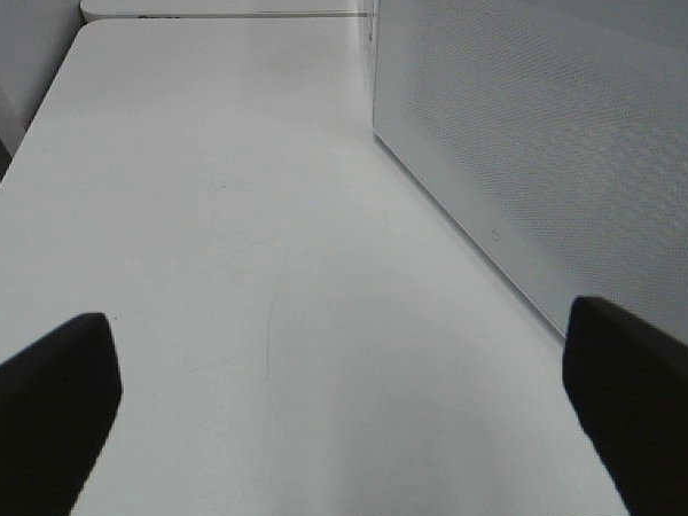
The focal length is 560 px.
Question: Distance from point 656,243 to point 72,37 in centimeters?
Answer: Straight-line distance, point 72,37 to point 656,243: 68.6 cm.

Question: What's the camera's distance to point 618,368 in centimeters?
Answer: From the viewpoint of this photo, point 618,368 is 10.3 cm away.

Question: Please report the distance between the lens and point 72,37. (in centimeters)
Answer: Point 72,37 appears at a camera distance of 69.1 cm.

